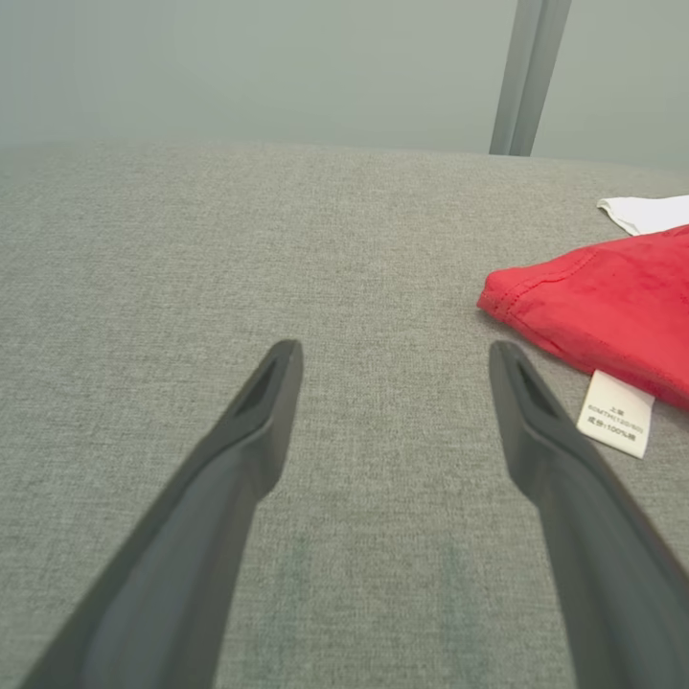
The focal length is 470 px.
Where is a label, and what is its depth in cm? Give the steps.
Position in the image: (613, 420)
Endpoints: (586, 400), (648, 427)
Apparent span = sqrt((648 - 586)^2 + (427 - 400)^2) = 68 px
Real span ≈ 2.6 cm
Depth = focal length * real span / apparent span = 470 * 2.6 / 68 = 18.0 cm
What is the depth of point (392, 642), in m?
0.131
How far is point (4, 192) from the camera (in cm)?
30.8
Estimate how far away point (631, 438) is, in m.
0.178
